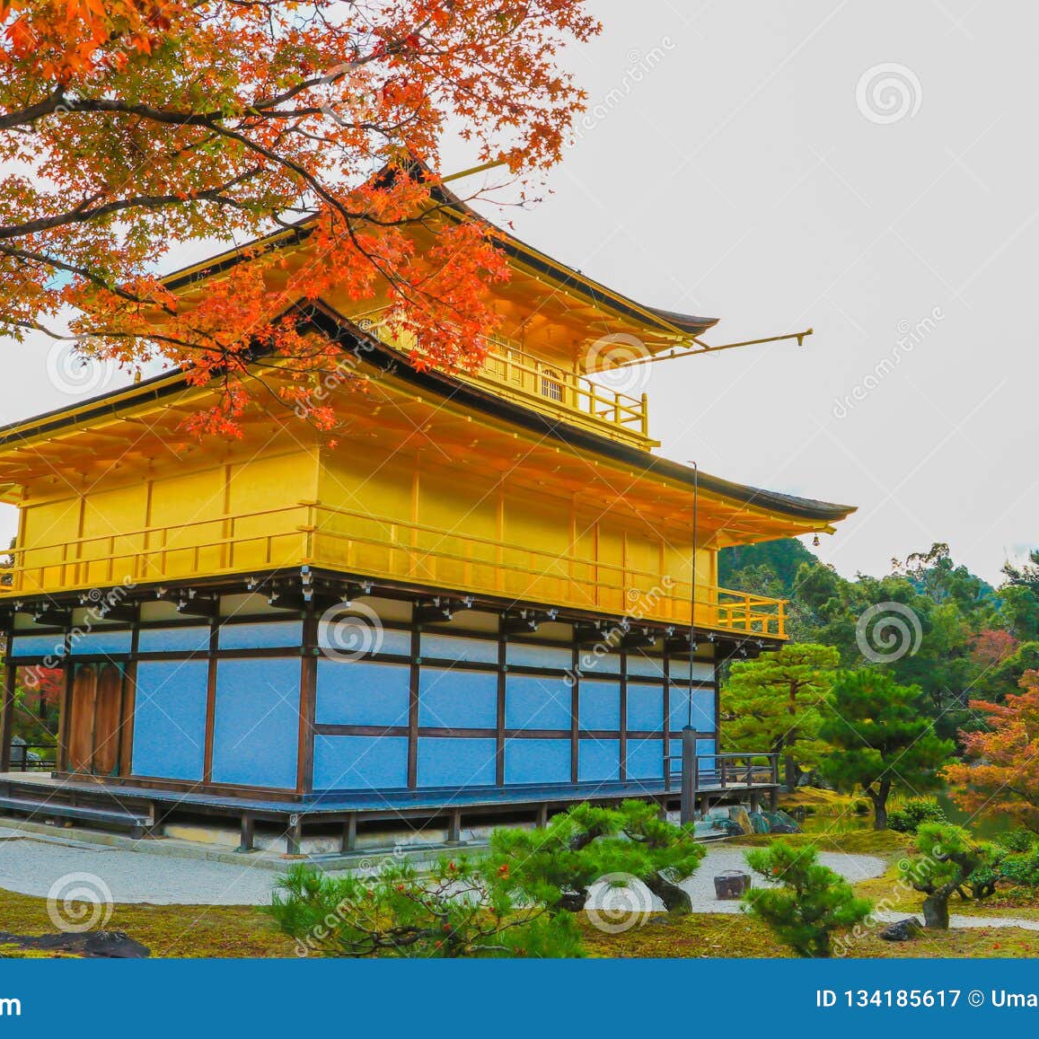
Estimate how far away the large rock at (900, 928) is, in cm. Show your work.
Edge pixels: (878, 935), (922, 925)
Real span ≈ 37.8 cm
Apparent span = √((922 − 878)² + (935 − 925)²) = 45 px
Focal length ≈ 1000 px
Depth = focal length × real span ÷ apparent span = 1000 × 37.8 ÷ 45 = 840.0 cm
